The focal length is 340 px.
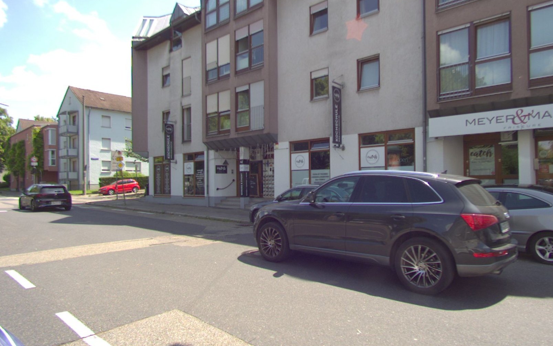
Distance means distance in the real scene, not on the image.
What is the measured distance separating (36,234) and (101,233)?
185 cm

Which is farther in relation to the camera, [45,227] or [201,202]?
[201,202]

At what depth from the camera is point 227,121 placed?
59.7 feet

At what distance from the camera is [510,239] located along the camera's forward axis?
369 cm

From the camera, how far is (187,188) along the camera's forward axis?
69.2 feet

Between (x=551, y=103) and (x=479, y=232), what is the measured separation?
24.6 ft

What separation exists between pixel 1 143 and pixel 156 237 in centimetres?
8050

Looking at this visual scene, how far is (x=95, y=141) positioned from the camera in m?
42.9

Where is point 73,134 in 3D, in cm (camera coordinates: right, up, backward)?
(-2455, 451, -4237)

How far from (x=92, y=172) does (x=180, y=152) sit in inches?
1058

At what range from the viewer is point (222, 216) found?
1624 centimetres

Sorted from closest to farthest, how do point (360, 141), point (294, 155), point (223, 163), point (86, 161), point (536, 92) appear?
point (536, 92), point (360, 141), point (294, 155), point (223, 163), point (86, 161)

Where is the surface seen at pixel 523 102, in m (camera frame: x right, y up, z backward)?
(6.79, 1.89, -9.24)

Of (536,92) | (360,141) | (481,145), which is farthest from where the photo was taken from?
(360,141)

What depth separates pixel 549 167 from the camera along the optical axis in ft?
33.8

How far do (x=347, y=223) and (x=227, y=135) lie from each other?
43.3 ft

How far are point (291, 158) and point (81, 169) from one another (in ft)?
117

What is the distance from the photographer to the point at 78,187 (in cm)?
4257

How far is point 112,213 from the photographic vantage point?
20.4 meters

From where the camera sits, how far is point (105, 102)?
154 ft

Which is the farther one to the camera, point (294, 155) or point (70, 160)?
point (70, 160)

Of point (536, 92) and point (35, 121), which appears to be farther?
point (35, 121)

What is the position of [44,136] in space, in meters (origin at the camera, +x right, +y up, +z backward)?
(-32.54, 4.98, -49.24)
